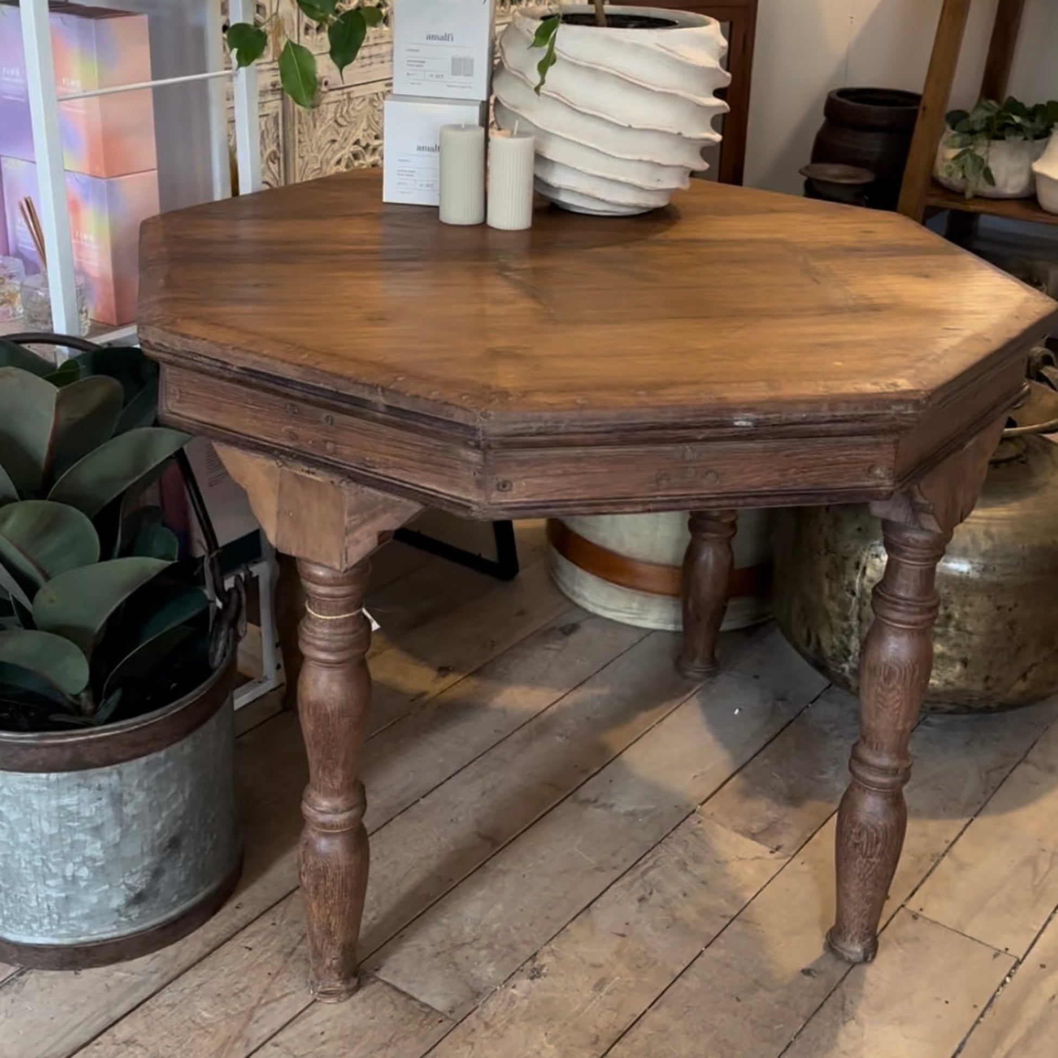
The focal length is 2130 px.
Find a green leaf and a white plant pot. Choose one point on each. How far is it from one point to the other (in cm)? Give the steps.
Green leaf: at (116, 468), depth: about 237.1 cm
White plant pot: at (614, 106), depth: about 256.3 cm
Difference across the image: about 71.4 cm
Depth difference = 256.3 - 237.1 = 19.2 cm
Distance = sqrt(difference across the image^2 + depth difference^2) = sqrt(71.4^2 + 19.2^2) = 73.9 cm
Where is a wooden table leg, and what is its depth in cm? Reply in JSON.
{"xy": [898, 686], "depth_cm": 242.7}
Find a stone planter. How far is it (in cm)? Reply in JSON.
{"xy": [654, 565], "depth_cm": 326.7}
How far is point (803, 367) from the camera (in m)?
2.200
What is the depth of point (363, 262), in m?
2.476
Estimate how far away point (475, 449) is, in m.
2.130
